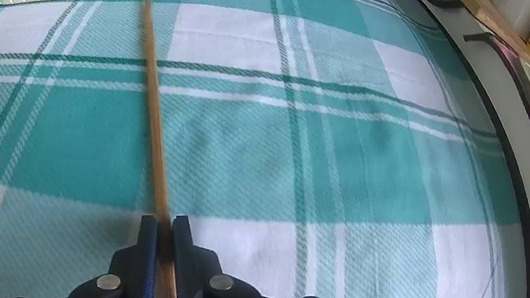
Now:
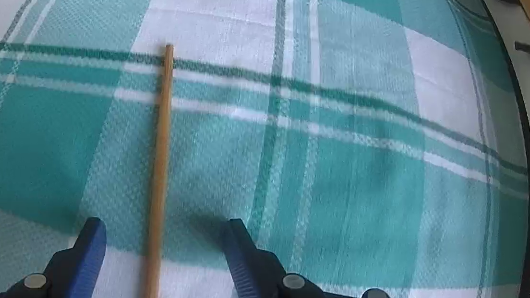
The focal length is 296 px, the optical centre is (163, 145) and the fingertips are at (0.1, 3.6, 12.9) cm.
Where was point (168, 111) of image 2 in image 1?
[209, 101]
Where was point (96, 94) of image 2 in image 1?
[142, 90]
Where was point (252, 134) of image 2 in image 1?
[279, 115]
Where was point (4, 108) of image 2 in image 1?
[47, 105]
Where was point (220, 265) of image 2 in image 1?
[280, 217]
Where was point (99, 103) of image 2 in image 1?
[145, 98]
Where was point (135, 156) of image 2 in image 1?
[187, 136]
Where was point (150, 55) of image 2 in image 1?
[184, 62]
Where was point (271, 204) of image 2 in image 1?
[307, 164]
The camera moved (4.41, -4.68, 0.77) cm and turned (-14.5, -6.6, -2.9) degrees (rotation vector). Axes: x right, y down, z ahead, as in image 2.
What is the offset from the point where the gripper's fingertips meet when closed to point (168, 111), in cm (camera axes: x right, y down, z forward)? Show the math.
Match in image 1: (209, 101)
Lens distortion: small
With the camera's turn undone = (209, 101) rotated by (14.5, 6.6, 2.9) degrees = (254, 21)
Disparity in y = 21 - 111 = -90 px
Pixels from centre = 21 - 145 = -124 px
Depth = (focal length × move down - pixels from centre × move ahead) / disparity = (296 × (-4.68) - (-124) × 0.77) / (-90) = (-1385.28 - (-95.48)) / (-90) = -1289.8 / (-90) = 14.3 cm
Right of the camera = (x - centre x) × depth / focal length = (168 - 163) × 14.3 / 296 = 0.2 cm
Down from the camera = (y - centre y) × depth / focal length = (111 - 145) × 14.3 / 296 = -1.6 cm
Offset = (right, down, depth) - fingertips = (0.2, -1.6, 14.3) - (0.1, 3.6, 12.9) = (0.1, -5.2, 1.4) cm
Between the fingers? no
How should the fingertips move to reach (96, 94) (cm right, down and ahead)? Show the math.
Match in image 1: (142, 90)
Lens distortion: small
With the camera's turn undone = (142, 90) rotated by (14.5, 6.6, 2.9) degrees = (181, 7)
Disparity in y = 7 - 94 = -87 px
Pixels from centre = 7 - 145 = -138 px
Depth = (focal length × move down - pixels from centre × move ahead) / disparity = (296 × (-4.68) - (-138) × 0.77) / (-87) = (-1385.28 - (-106.26)) / (-87) = -1279.02 / (-87) = 14.7 cm
Right of the camera = (x - centre x) × depth / focal length = (96 - 163) × 14.7 / 296 = -3.3 cm
Down from the camera = (y - centre y) × depth / focal length = (94 - 145) × 14.7 / 296 = -2.5 cm
Offset = (right, down, depth) - fingertips = (-3.3, -2.5, 14.7) - (0.1, 3.6, 12.9) = (-3.4, -6.1, 1.8) cm
Between the fingers? no
